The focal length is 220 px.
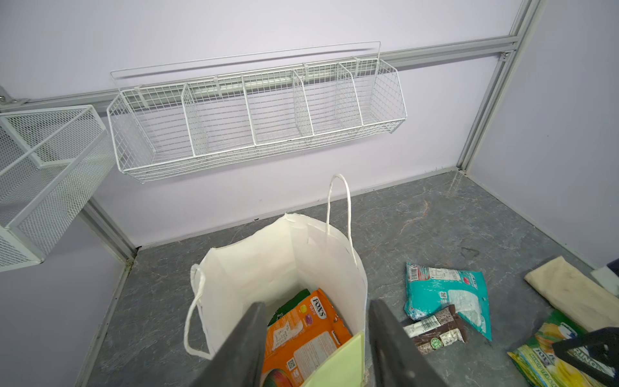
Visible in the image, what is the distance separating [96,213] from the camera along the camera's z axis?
549 millimetres

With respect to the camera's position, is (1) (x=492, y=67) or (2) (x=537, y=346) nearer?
(2) (x=537, y=346)

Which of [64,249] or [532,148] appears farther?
[532,148]

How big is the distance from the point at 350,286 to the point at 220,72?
46.6 centimetres

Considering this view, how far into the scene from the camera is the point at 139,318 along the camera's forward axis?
491 millimetres

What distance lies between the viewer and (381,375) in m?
0.078

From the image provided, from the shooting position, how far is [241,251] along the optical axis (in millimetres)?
320

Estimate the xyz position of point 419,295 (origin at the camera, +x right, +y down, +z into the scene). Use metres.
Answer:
(0.225, 0.209, 0.464)

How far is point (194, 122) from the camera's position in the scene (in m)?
0.509

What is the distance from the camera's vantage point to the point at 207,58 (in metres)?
0.442

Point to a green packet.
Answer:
(291, 302)

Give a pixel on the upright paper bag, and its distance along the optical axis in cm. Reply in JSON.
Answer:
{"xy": [268, 254], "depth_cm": 36.1}

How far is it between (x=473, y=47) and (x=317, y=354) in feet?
2.550

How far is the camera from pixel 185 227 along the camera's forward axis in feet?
2.201

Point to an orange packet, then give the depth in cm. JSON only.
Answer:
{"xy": [308, 330], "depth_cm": 35.5}

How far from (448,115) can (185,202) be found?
871 millimetres

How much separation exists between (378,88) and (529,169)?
0.538 metres

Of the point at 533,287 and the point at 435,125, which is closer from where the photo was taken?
the point at 533,287

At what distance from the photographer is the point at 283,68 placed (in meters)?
0.486

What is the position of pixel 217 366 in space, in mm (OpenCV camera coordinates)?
(-27, 46, 61)
